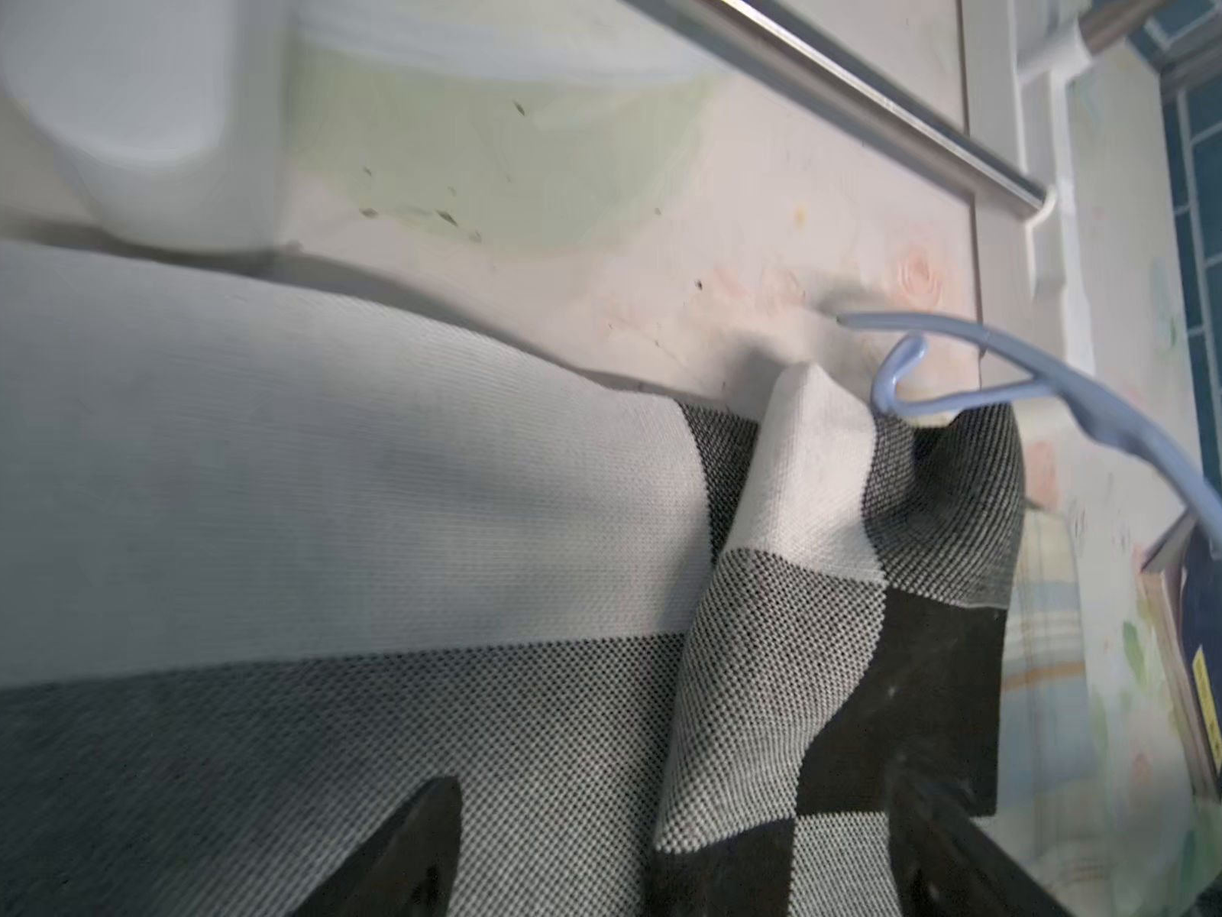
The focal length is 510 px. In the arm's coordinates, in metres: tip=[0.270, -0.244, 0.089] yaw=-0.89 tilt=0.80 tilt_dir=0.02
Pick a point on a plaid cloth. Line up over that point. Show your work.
Plaid cloth: at (340, 558)
Going straight down, the gripper lands at: (568, 712)
Error right in the picture ~ -0.055 m
Error up in the picture ~ 0.040 m
Picture right, in the arm's axes = (cos(yaw), sin(yaw)) = (cos(-0.89), sin(-0.89)) = (0.629, -0.777)
Picture up, in the arm's axes = (-sin(yaw), cos(yaw)) = (0.777, 0.629)
Move = error right * picture right + error up * picture up = -0.055 * (0.629, -0.777) + 0.040 * (0.777, 0.629) = (-0.004, 0.068) m
Goal = tip + move = (0.270, -0.244) + (-0.004, 0.068) = (0.266, -0.176) m
Length of the move = sqrt((-0.004)**2 + 0.068**2) = 0.068 m
Lined up before moving (within 0.02 m)? 0.068 >= 0.02, so no
